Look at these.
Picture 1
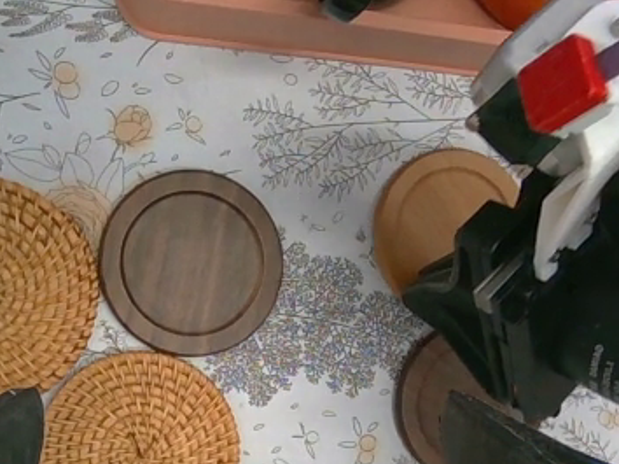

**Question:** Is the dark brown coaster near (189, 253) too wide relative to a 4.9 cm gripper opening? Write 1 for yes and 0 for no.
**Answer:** 1

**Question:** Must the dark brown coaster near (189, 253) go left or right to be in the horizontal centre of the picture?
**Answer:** right

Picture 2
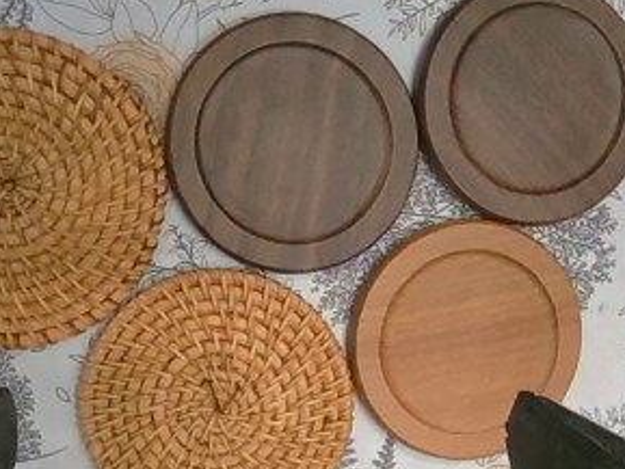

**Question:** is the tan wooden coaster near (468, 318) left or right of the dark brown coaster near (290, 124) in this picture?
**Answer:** right

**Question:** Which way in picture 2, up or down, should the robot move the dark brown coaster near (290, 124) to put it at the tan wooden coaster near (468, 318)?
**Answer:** down

